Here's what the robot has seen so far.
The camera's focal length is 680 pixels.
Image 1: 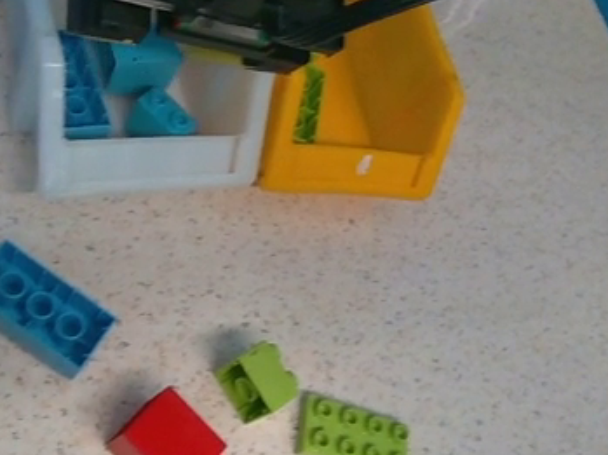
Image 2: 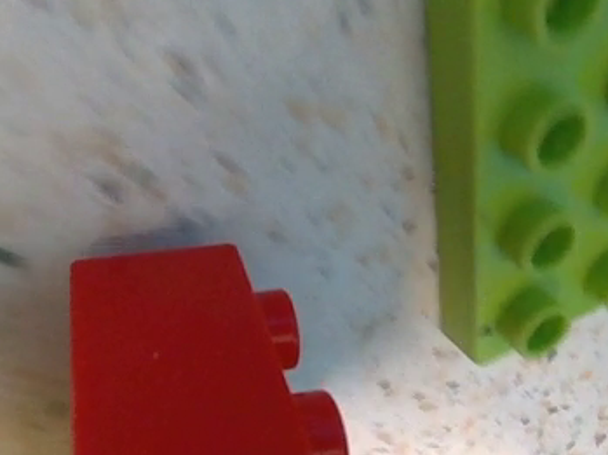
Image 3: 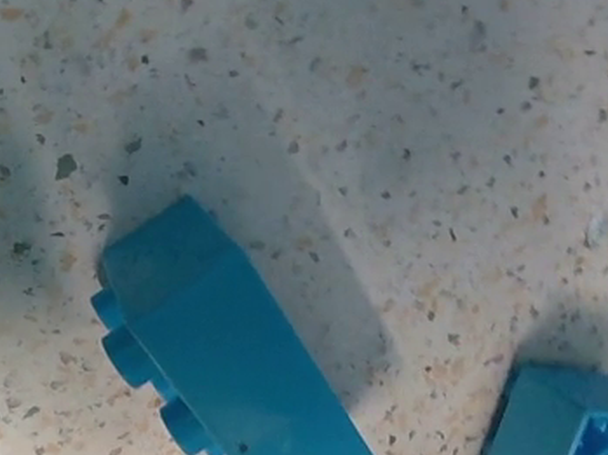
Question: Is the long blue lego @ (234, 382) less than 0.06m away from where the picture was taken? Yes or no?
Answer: no

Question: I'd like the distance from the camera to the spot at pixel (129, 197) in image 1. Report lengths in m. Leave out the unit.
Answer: 0.366

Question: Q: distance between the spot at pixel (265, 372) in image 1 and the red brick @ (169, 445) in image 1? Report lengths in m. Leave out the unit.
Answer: 0.061

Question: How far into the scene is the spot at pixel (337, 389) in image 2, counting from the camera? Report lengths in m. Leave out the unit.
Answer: 0.110

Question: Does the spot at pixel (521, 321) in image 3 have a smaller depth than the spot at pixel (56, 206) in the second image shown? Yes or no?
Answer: no

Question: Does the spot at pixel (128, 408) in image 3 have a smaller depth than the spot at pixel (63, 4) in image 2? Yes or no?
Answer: no

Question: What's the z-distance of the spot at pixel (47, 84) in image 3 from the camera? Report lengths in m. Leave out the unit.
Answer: 0.104

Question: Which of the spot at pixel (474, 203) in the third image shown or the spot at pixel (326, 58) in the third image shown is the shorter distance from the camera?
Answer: spot at pixel (326, 58) in the third image shown

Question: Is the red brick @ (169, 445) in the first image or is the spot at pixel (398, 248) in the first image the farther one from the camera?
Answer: spot at pixel (398, 248) in the first image

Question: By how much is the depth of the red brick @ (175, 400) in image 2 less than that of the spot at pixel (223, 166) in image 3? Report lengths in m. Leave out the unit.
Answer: 0.062

